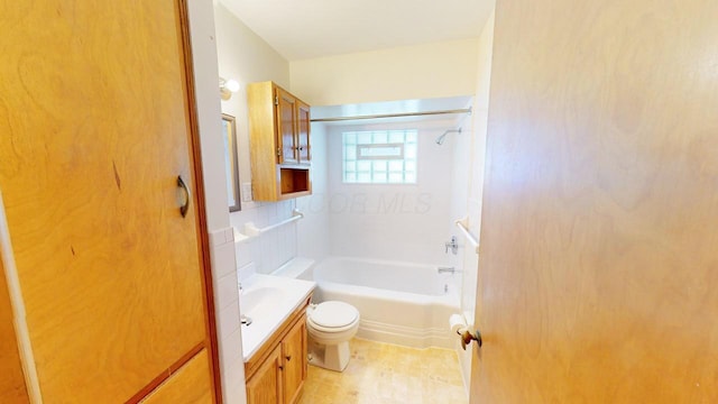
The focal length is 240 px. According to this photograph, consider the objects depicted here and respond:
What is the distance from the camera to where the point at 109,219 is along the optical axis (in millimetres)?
477

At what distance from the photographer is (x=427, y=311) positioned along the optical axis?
2.12 metres

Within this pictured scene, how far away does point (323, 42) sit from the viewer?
1886 millimetres

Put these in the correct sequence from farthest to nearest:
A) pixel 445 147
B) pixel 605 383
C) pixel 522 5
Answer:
pixel 445 147 > pixel 522 5 > pixel 605 383

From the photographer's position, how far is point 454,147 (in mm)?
2828

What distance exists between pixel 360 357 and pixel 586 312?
2060 millimetres

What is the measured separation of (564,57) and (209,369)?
1.17m

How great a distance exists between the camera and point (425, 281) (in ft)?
9.99

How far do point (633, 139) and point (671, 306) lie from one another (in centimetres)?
20

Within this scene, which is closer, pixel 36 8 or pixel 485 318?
pixel 36 8

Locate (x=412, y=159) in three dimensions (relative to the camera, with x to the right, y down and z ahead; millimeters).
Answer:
(690, -545, 3115)

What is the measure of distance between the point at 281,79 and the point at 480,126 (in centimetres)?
168

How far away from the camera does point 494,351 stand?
71cm

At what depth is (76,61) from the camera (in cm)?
43

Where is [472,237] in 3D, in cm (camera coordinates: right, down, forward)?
(82, 25, 173)

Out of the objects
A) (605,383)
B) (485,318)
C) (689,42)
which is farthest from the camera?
(485,318)

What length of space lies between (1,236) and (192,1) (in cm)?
68

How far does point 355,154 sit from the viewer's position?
327 centimetres

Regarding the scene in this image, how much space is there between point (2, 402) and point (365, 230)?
3063 millimetres

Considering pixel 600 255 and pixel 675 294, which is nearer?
pixel 675 294

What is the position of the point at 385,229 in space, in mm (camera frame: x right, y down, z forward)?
(361, 376, 3291)

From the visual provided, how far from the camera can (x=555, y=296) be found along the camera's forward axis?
1.49 ft
